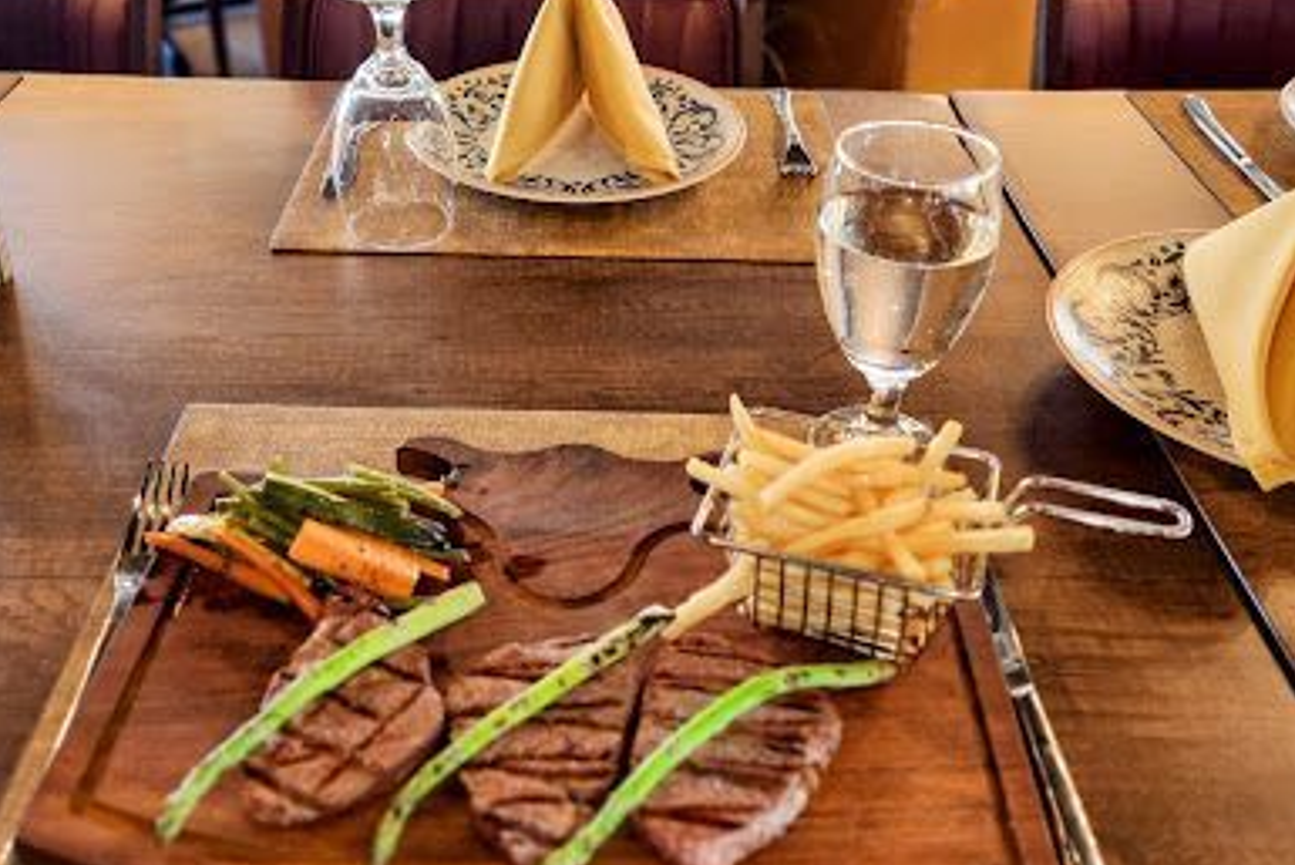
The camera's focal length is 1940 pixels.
Q1. What distance is the butter knife at (1061, 809) from the camera at in m?
A1. About 0.756 metres.

Q2. camera to the asparagus spear at (691, 745) distance pls
In m, please.
A2. About 0.745 metres.

Q3. the depth at the spot at pixel (570, 281) in m?
A3. About 1.133 metres.

Q4. Not the pixel distance, the real one: how far is the asparagus spear at (691, 745) from the butter knife at (1061, 809) in m?
A4. About 0.148 metres.

